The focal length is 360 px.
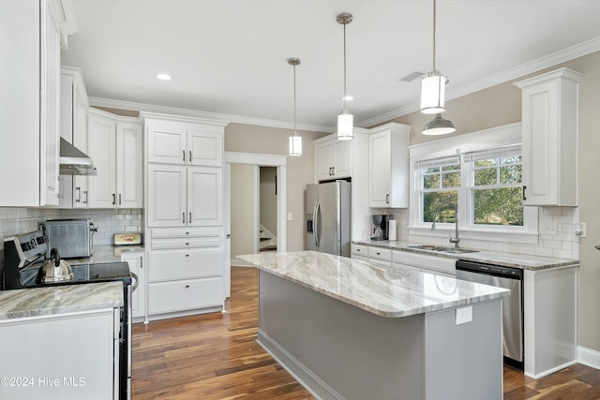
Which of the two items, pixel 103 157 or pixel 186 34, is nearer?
pixel 186 34

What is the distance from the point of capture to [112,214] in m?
4.47

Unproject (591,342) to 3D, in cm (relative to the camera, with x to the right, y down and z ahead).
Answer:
(242, 118, 301)

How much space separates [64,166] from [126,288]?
102 cm

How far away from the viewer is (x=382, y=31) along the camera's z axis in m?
2.78

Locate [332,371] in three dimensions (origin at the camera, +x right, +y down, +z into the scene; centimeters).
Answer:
(21, 114, 240)

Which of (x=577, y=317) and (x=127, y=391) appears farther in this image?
(x=577, y=317)

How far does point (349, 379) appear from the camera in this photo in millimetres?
2238

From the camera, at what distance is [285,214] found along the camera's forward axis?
561 cm

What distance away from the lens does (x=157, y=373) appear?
2887 millimetres

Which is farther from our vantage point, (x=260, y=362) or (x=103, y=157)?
(x=103, y=157)

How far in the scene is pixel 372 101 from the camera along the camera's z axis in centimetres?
459

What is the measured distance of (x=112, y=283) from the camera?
2150mm

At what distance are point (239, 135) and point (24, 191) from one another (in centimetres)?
394

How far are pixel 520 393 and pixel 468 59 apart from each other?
109 inches

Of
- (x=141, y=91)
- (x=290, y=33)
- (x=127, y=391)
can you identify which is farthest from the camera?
(x=141, y=91)

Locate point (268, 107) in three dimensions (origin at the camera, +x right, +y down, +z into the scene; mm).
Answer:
(-415, -1226, 4785)

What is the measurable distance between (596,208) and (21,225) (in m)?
4.50

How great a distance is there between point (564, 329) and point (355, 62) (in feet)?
9.56

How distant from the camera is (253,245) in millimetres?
7781

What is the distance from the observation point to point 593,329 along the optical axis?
2.99 m

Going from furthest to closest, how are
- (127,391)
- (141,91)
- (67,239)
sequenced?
(141,91) → (67,239) → (127,391)

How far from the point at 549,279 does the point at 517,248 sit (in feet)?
1.98
